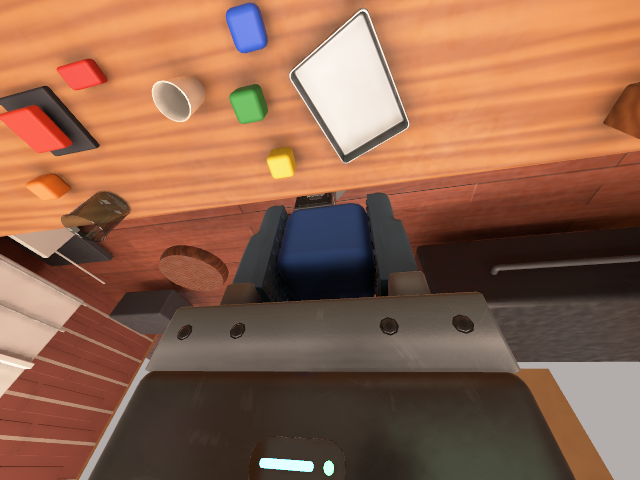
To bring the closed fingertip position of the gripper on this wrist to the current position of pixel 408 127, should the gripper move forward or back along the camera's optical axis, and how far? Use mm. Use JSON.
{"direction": "forward", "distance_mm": 220}

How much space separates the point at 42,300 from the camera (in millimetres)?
1516

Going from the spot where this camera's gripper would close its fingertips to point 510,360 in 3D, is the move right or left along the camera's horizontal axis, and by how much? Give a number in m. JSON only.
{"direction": "right", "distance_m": 0.036}

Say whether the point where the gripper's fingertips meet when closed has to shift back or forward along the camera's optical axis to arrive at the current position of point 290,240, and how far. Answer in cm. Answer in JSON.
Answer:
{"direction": "back", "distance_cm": 2.9}

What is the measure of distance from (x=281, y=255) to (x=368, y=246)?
0.04 m

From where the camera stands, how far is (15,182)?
0.50 m

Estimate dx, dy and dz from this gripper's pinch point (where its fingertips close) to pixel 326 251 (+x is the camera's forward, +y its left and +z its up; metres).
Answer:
(-0.037, 0.003, -0.013)

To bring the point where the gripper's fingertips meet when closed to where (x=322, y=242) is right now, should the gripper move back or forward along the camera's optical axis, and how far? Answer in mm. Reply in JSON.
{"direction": "back", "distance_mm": 34}

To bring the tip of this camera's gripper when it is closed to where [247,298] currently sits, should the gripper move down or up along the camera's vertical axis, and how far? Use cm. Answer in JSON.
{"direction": "down", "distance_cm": 2.9}

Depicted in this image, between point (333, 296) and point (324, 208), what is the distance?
43 millimetres

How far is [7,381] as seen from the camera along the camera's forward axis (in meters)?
1.34

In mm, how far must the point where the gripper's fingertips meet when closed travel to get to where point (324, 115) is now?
309

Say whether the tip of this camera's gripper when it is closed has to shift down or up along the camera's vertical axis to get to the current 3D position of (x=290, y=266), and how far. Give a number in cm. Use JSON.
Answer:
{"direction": "down", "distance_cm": 1.9}

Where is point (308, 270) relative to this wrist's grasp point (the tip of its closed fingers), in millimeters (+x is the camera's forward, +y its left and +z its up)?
(-37, 10, -21)

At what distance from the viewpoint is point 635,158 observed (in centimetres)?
119.0

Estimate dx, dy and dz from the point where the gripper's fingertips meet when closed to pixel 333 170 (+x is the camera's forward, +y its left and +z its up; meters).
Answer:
(0.311, -0.021, 0.128)

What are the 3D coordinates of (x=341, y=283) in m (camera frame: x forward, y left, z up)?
(0.098, -0.009, -0.019)

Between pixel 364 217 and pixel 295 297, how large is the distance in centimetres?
5.1

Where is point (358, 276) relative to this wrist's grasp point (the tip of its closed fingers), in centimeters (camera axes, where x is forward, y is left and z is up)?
(-3.7, -1.0, -2.3)

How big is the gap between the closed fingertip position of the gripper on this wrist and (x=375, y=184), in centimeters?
36.1
